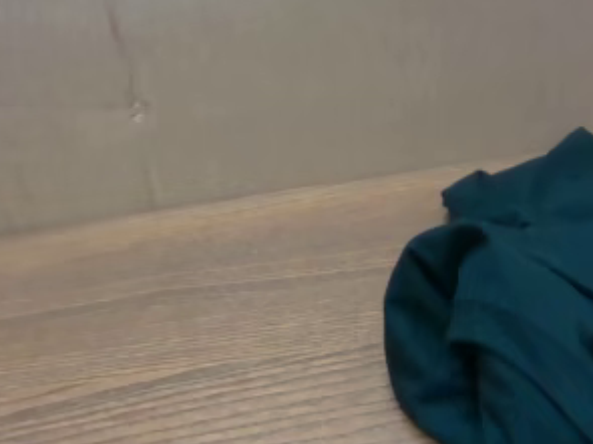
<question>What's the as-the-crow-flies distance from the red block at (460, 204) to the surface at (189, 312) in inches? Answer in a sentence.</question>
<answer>No red block in view, so I can't say.</answer>
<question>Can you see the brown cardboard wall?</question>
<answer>yes</answer>
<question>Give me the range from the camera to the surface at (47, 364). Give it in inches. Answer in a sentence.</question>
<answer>The distance from the camera to the surface at (47, 364) is 16.8 inches.</answer>
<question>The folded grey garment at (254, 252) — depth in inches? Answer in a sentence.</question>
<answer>I don't see a folded grey garment.</answer>
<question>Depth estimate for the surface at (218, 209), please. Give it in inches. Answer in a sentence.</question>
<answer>From the viewpoint of this photo, the surface at (218, 209) is 24.2 inches away.</answer>
